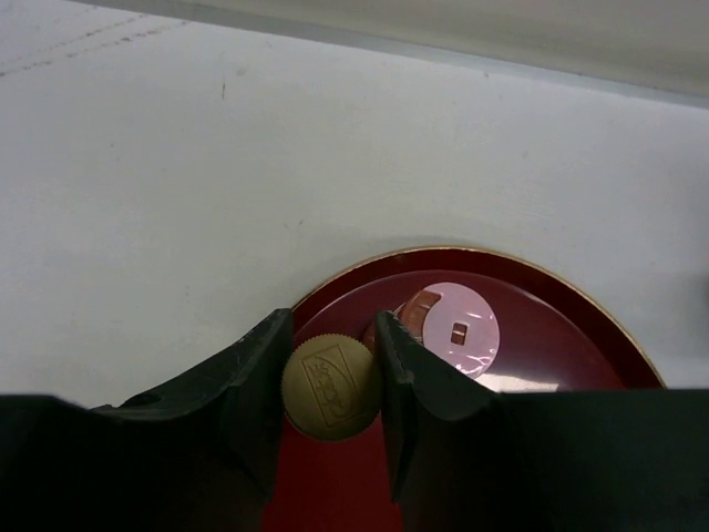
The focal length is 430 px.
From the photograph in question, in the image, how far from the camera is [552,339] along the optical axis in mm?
312

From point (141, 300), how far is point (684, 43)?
0.495 meters

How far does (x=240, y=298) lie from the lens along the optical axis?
0.998 feet

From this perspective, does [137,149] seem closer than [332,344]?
No

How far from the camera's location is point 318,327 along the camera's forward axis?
0.978ft

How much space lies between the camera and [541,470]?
3.0 cm

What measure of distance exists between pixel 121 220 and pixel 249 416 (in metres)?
0.278

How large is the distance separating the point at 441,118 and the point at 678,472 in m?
0.369

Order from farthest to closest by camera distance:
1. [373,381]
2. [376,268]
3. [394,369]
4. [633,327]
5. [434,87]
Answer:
[434,87] → [633,327] → [376,268] → [373,381] → [394,369]

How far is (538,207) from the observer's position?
13.66 inches

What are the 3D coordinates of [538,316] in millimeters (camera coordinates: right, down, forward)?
(141, 33, 316)

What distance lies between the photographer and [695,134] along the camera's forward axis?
1.258 ft

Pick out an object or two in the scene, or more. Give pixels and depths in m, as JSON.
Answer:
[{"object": "amber yellow-labelled bottle", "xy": [329, 390], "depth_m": 0.110}]

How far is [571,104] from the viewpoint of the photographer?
1.251 feet

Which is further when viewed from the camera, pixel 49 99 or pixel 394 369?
pixel 49 99

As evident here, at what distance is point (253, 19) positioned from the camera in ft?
1.255

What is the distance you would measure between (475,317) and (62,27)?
1.340 ft

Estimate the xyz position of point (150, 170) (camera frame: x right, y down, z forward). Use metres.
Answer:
(-0.150, -0.078, 0.328)
